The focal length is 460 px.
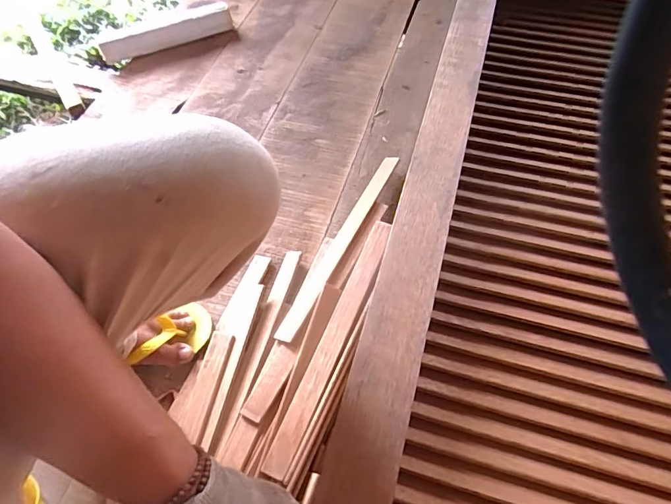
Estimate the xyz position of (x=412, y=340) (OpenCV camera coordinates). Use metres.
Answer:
(0.072, 0.083, 0.431)

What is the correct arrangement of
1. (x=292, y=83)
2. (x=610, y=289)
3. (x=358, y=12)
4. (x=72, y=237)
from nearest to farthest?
(x=72, y=237) → (x=610, y=289) → (x=292, y=83) → (x=358, y=12)

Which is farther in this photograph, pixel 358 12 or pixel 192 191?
pixel 358 12

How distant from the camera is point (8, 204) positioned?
0.299 meters

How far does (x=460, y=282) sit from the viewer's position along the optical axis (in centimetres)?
51.9

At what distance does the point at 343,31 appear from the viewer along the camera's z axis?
41.41 inches

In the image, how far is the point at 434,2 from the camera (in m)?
1.116

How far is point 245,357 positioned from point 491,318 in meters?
0.335

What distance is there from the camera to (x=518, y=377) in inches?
18.09

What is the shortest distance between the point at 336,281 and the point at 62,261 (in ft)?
1.336

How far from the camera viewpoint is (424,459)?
16.60 inches

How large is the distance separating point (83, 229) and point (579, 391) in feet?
1.507

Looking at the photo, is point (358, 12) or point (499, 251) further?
point (358, 12)

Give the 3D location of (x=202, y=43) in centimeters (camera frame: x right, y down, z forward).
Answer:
(-30.1, -47.0, 102.9)

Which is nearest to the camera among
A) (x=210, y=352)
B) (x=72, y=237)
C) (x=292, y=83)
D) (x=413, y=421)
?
(x=72, y=237)

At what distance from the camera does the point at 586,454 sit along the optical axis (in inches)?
16.45

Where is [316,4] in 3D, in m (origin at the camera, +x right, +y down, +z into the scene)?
(-0.046, -0.600, 1.107)

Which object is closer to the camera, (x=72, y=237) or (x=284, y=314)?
(x=72, y=237)

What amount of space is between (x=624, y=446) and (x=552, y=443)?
6.5 cm

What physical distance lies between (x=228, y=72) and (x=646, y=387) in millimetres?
926

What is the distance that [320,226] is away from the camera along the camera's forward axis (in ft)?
2.518

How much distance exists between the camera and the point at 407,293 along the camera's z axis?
459mm

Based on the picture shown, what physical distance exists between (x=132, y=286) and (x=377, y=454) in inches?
9.27
